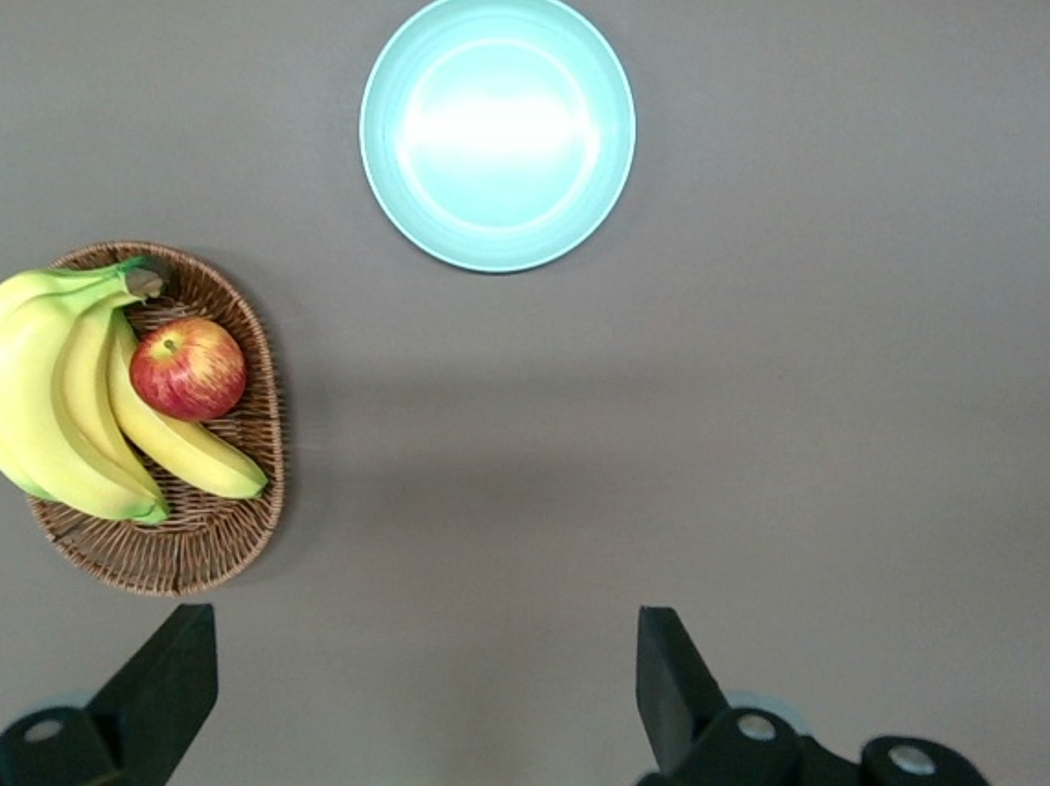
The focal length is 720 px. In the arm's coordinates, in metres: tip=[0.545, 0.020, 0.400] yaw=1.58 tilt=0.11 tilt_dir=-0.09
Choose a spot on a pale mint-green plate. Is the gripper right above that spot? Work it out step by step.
Pale mint-green plate: pixel (500, 127)
Going straight down, the gripper lands at: (466, 331)
Gap right in the image ≈ 0.028 m
Gap up in the image ≈ 0.153 m
Image right, in the arm's axes = (cos(yaw), sin(yaw)) = (cos(1.58), sin(1.58)) = (-0.009, 1.000)
Image up, in the arm's axes = (-sin(yaw), cos(yaw)) = (-1.000, -0.009)
Move = gap right * image right + gap up * image up = 0.028 * (-0.009, 1.000) + 0.153 * (-1.000, -0.009) = (-0.153, 0.027) m
Goal = tip + move = (0.545, 0.020) + (-0.153, 0.027) = (0.392, 0.047) m
Distance to move = sqrt((-0.153)^2 + 0.027^2) = 0.155 m
Lined up (within 0.02 m)? 0.155 >= 0.02, so no
